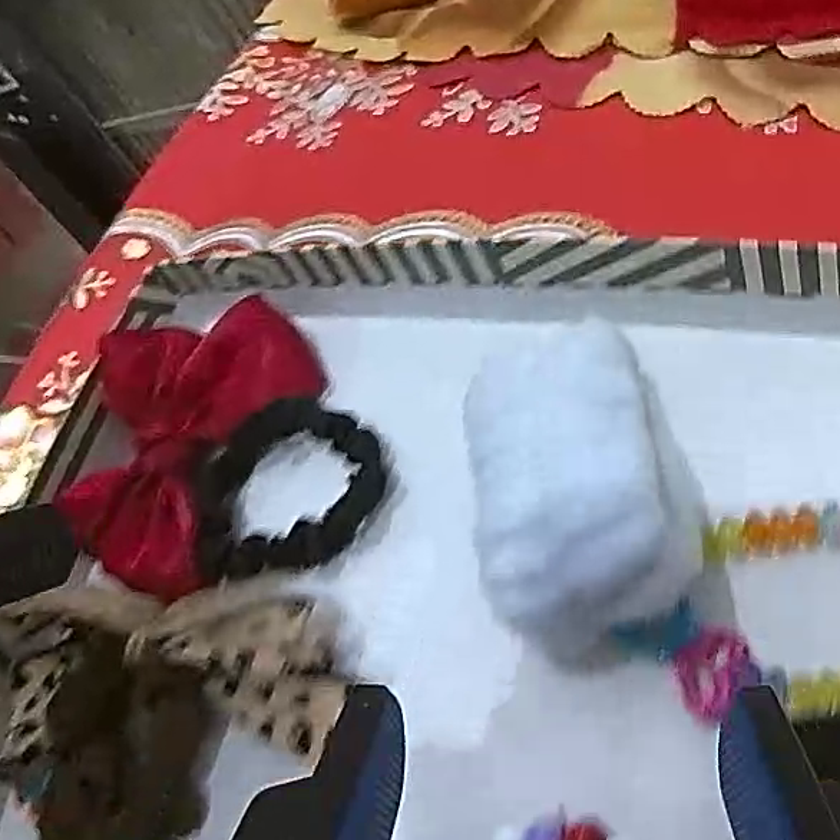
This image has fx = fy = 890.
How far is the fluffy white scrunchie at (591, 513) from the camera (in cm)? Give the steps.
True span ≈ 4.9 cm
Edge pixels: (476, 533), (669, 444)
Span in the image = sqrt((669 - 476)^2 + (533 - 444)^2) = 213 px
Depth = focal length * true span / span in the image = 890 * 4.9 / 213 = 20.5 cm
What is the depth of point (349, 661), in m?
0.239
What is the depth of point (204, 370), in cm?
28.6
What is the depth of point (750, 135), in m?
0.294
